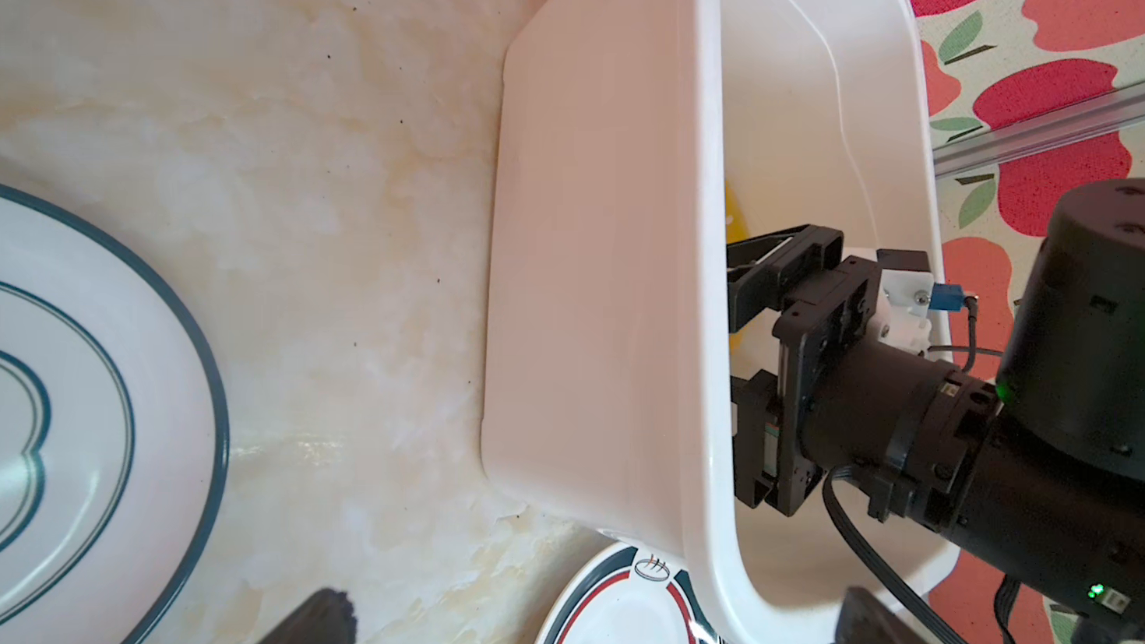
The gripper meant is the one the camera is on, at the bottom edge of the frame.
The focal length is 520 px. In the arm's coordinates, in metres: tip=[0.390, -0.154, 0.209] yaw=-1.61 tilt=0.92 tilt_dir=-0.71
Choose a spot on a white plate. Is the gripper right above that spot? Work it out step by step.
White plate: pixel (44, 416)
Going straight down, the gripper lands at: (313, 506)
Gap right in the picture ≈ -0.093 m
Gap up in the picture ≈ 0.035 m
Picture right, in the arm's axes = (cos(yaw), sin(yaw)) = (cos(-1.61), sin(-1.61)) = (-0.039, -0.999)
Picture up, in the arm's axes = (-sin(yaw), cos(yaw)) = (0.999, -0.039)
Move = gap right * picture right + gap up * picture up = -0.093 * (-0.039, -0.999) + 0.035 * (0.999, -0.039) = (0.039, 0.092) m
Target = tip + move = (0.390, -0.154) + (0.039, 0.092) = (0.429, -0.062) m
Distance to move = sqrt(0.039^2 + 0.092^2) = 0.100 m
Lined up (within 0.02 m)? 0.100 >= 0.02, so no
